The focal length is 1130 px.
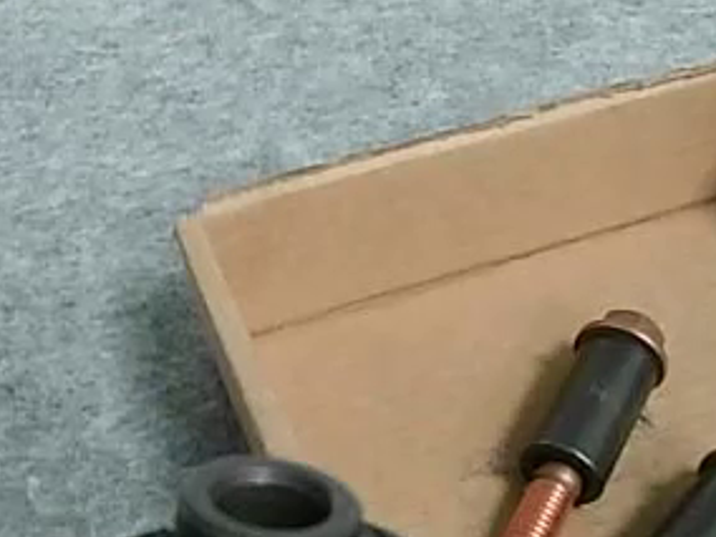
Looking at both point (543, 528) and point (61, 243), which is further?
point (61, 243)

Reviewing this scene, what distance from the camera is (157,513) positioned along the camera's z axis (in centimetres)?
23.3

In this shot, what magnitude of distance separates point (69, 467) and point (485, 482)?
0.09m

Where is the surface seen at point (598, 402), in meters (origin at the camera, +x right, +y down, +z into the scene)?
(0.048, 0.027, 0.229)

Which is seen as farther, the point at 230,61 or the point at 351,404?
the point at 230,61

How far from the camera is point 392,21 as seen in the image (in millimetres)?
385

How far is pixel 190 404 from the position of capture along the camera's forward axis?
256 millimetres

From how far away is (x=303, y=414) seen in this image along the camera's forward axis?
0.824ft

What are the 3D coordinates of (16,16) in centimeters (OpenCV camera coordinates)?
(-12.0, -8.9, 40.4)

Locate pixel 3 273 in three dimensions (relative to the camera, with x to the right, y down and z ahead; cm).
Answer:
(-9.3, 0.1, 29.5)

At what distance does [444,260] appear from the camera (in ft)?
0.91

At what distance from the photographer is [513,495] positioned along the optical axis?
23.1cm

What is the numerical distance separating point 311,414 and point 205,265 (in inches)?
1.73

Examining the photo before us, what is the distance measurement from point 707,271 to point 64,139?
0.19 meters

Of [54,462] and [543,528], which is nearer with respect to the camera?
[543,528]

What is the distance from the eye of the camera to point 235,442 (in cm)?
24.7

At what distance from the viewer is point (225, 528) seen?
10.9cm

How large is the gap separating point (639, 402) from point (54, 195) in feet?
0.57

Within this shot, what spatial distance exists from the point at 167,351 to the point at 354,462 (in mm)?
58

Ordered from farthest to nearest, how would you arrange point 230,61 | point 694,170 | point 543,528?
point 230,61 > point 694,170 > point 543,528

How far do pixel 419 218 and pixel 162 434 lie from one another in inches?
3.07

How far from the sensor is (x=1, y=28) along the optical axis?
39.6cm

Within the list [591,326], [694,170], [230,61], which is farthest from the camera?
[230,61]
